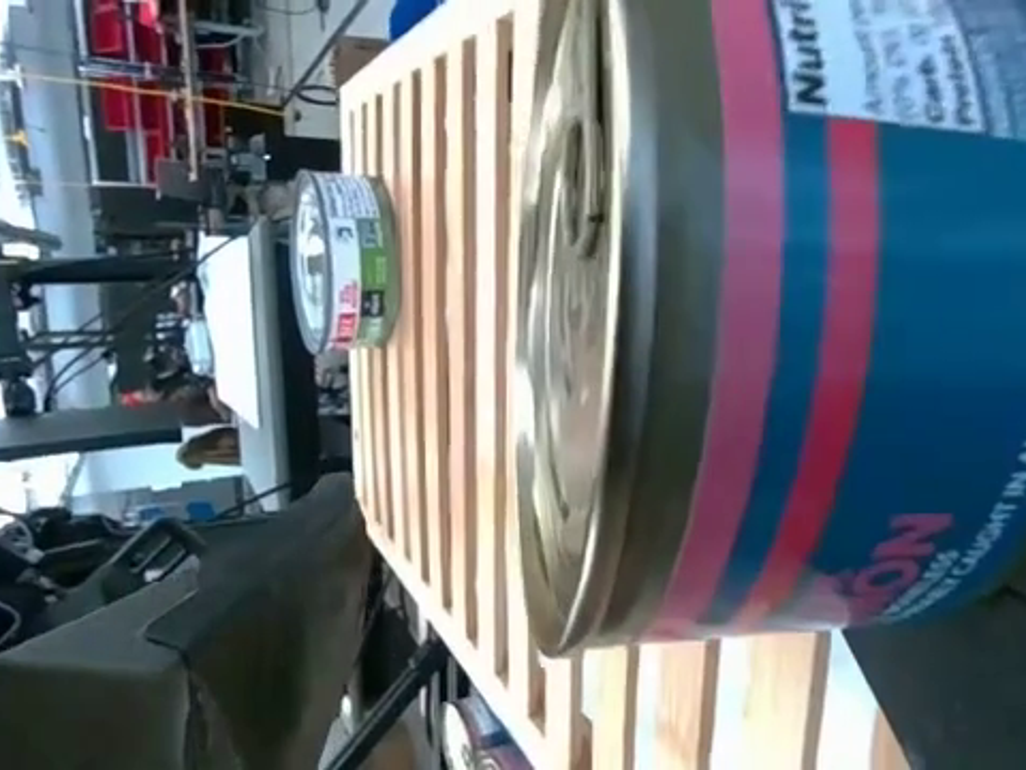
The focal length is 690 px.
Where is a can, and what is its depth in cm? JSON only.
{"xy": [345, 249], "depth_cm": 29.1}
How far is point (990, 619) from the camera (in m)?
0.071
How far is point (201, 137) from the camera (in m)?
4.177
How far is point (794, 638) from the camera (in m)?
0.118
